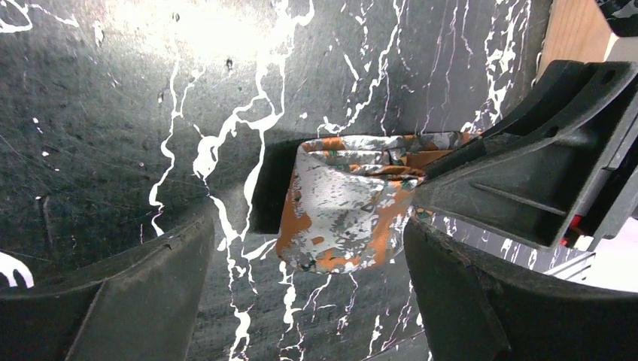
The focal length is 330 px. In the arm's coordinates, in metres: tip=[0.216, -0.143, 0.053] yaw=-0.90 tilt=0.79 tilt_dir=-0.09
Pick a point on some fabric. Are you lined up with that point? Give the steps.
Fabric: at (341, 229)
Going straight down, the gripper lands at: (292, 212)
Gap right in the image ≈ 0.019 m
Gap up in the image ≈ -0.008 m
Image right, in the arm's axes = (cos(yaw), sin(yaw)) = (cos(-0.90), sin(-0.90)) = (0.622, -0.783)
Image up, in the arm's axes = (-sin(yaw), cos(yaw)) = (0.783, 0.622)
Move = gap right · image right + gap up · image up = 0.019 · (0.622, -0.783) + (-0.008) · (0.783, 0.622) = (0.006, -0.020) m
New position = tip + move = (0.216, -0.143) + (0.006, -0.020) = (0.222, -0.163) m
Distance to move = √(0.006² + (-0.020)²) = 0.021 m
Lined up (within 0.02 m)? 0.021 ≥ 0.02, so no
